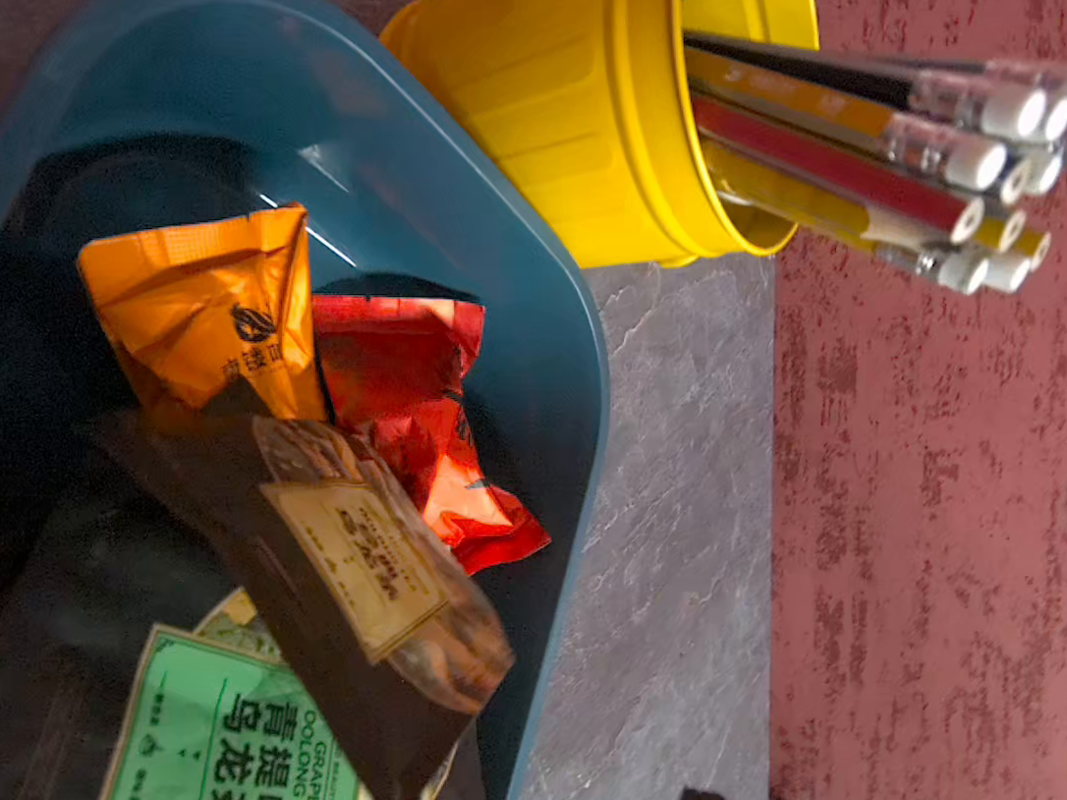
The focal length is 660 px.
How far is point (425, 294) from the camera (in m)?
0.217
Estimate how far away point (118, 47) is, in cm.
10.6
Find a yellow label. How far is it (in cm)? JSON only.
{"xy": [355, 542], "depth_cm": 13.2}
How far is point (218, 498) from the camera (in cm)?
12.3
